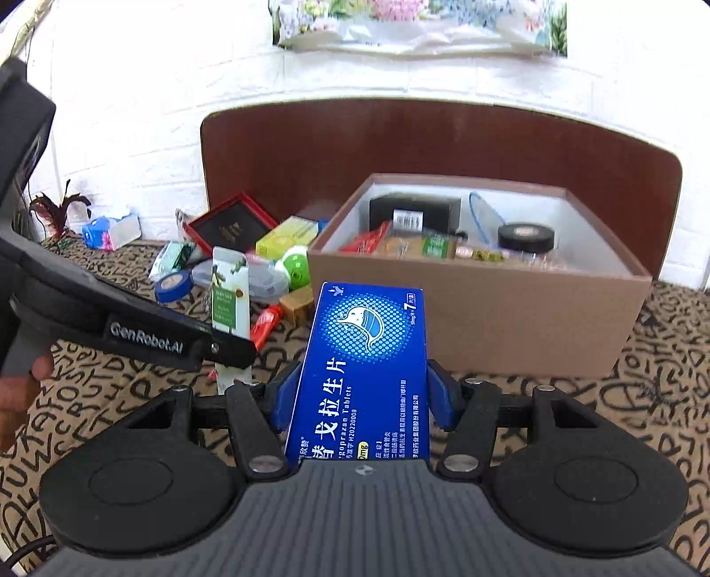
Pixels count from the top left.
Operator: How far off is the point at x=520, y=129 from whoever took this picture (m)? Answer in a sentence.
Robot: The depth is 0.407 m.
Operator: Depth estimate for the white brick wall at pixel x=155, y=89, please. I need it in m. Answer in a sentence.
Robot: The depth is 0.494 m.
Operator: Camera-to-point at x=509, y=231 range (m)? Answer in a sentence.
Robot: That's 0.407 m.
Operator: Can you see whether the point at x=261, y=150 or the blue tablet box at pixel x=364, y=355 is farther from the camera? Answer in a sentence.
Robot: The point at x=261, y=150 sits farther back.
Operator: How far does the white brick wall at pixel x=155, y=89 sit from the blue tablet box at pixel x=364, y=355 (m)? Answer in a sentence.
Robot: I'd say 0.717 m.
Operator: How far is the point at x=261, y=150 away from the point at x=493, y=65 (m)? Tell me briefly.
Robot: Close to 0.406 m.
